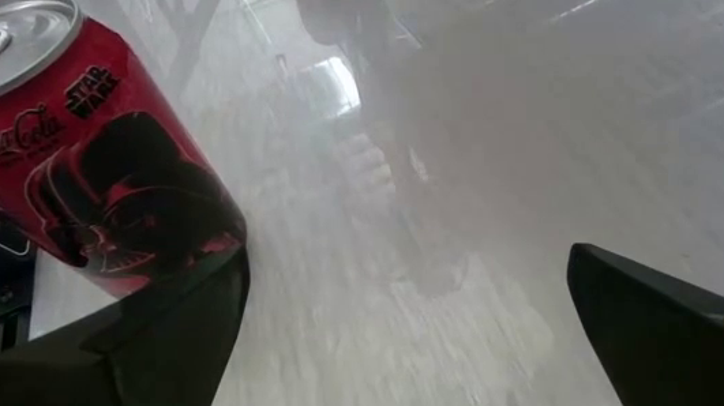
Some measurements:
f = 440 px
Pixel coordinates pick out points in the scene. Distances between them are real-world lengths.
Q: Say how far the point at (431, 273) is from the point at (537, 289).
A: Straight line: 4.4 cm.
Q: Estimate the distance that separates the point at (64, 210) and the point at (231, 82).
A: Around 18.6 cm.
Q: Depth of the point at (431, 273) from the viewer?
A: The point at (431, 273) sits about 19.3 cm away.
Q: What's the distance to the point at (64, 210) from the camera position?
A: It's roughly 13.1 cm from the lens.
